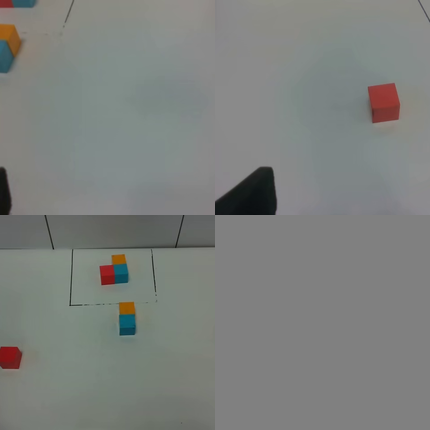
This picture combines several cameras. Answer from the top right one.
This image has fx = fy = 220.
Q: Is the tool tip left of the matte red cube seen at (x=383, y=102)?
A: yes
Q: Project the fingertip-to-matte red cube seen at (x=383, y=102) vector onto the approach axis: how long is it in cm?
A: about 23.6 cm
